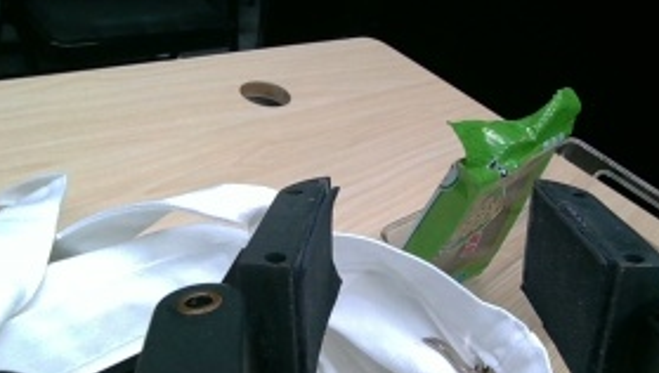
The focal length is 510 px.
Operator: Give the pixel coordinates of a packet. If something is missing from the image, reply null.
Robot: (487, 192)
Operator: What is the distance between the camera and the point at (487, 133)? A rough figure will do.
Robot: 9 inches.
